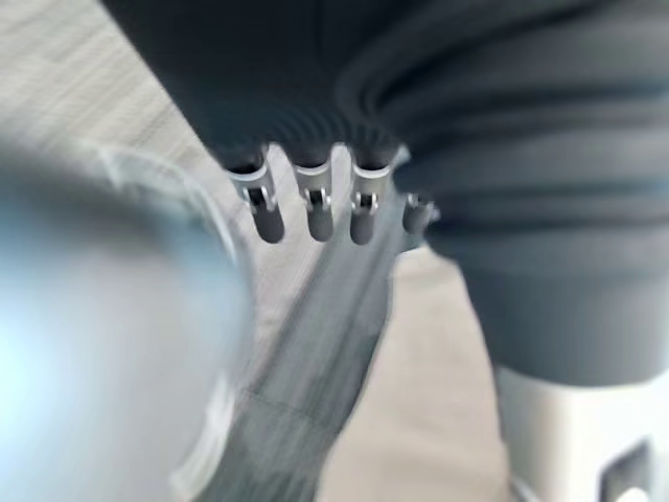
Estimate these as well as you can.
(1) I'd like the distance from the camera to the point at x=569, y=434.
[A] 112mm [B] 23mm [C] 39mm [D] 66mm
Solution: D
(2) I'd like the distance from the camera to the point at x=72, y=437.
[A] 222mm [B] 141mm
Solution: B
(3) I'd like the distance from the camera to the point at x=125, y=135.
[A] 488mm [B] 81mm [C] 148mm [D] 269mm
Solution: A
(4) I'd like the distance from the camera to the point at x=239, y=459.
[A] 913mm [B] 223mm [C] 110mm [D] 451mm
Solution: D
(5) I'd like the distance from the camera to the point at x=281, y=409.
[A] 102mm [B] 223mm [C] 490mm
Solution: C
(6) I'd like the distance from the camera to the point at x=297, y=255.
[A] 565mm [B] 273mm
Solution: A
